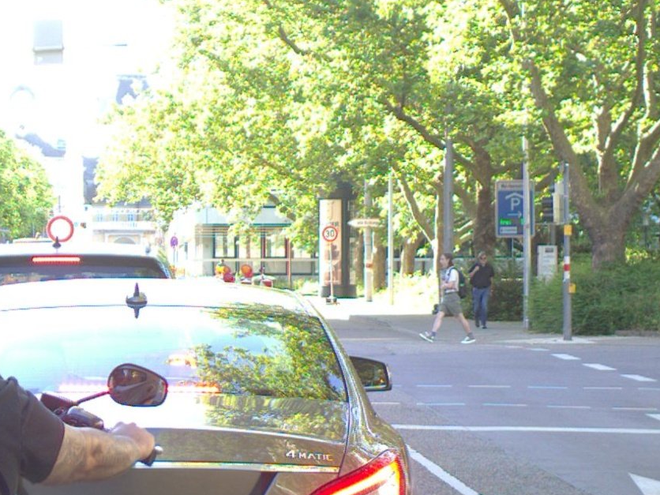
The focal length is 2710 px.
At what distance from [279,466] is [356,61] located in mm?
63610

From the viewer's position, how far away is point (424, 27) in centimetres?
6975

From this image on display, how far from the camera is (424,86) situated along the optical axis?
70139mm

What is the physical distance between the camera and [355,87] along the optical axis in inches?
2880

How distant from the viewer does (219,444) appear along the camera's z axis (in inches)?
313

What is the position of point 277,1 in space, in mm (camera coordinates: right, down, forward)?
(-1442, -6737, 74867)

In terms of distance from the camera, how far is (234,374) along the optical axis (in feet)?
29.0

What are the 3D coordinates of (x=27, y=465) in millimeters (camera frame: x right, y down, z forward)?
(-563, 403, 5015)

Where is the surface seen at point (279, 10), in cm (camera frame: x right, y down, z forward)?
(-144, -670, 7710)

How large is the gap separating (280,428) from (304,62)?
6894 cm

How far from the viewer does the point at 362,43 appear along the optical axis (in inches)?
2866

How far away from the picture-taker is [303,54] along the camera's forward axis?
77.1 meters

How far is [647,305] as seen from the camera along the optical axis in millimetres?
55008

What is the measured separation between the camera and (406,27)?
235ft
